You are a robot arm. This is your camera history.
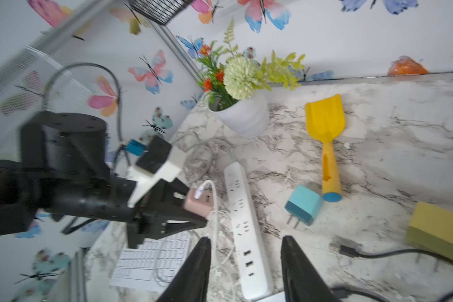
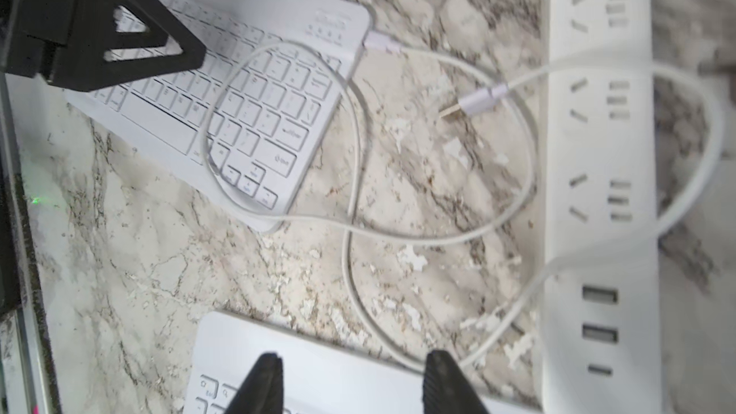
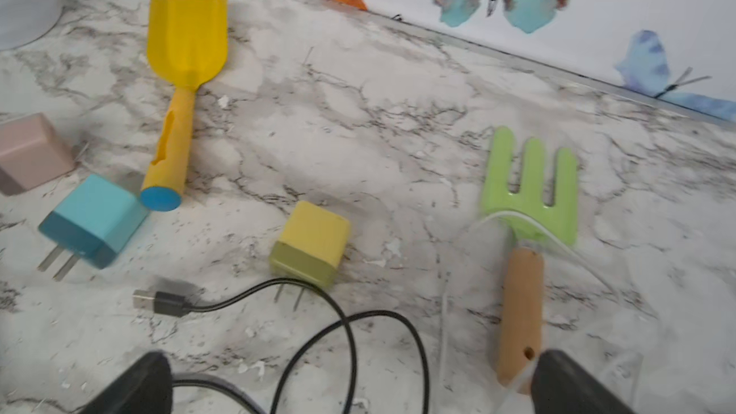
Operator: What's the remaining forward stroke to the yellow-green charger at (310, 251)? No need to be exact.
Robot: 5 inches
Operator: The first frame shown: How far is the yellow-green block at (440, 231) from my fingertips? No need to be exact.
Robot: 9 inches
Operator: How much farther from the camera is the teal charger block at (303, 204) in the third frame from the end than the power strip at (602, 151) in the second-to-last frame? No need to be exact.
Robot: 4 inches
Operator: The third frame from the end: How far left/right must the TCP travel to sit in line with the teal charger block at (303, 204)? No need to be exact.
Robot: Right: 4 inches
